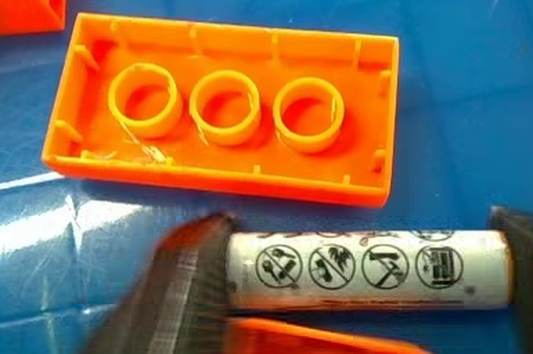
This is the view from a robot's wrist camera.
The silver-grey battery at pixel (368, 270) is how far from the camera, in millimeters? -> It's about 96 millimeters away.
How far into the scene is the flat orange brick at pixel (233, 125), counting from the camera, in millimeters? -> Looks like 114 millimeters.
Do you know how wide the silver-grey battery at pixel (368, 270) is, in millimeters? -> The silver-grey battery at pixel (368, 270): about 13 millimeters.
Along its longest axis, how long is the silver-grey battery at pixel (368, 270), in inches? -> Best guess, 1.9 inches.
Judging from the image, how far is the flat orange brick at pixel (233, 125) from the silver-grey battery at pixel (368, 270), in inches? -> The distance is about 1.6 inches.
